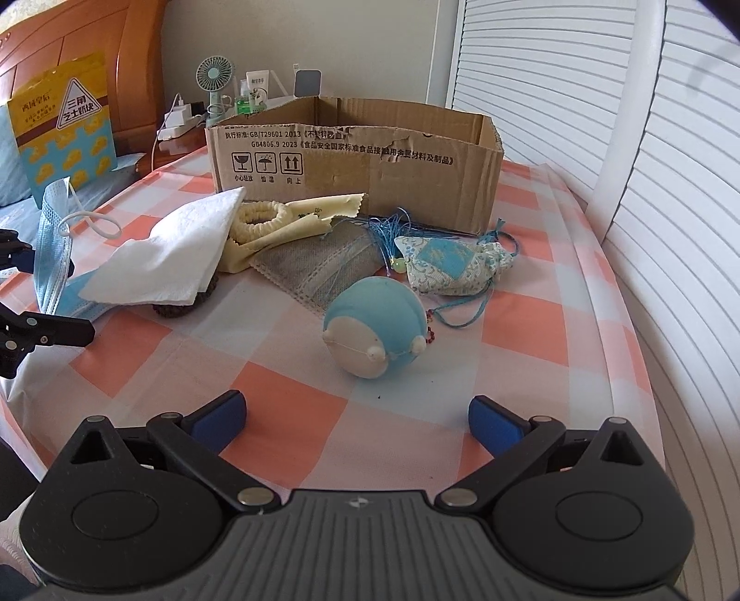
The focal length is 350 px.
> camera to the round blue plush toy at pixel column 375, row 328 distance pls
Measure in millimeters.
About 141 millimeters
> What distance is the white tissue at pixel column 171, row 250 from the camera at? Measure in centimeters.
About 20.6 centimeters
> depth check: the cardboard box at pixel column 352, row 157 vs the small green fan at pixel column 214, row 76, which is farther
The small green fan
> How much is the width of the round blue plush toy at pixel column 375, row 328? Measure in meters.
About 0.046 meters
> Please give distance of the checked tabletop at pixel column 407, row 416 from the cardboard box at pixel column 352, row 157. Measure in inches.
About 7.6 inches
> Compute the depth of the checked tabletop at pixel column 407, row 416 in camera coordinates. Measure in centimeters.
About 15.0 centimeters
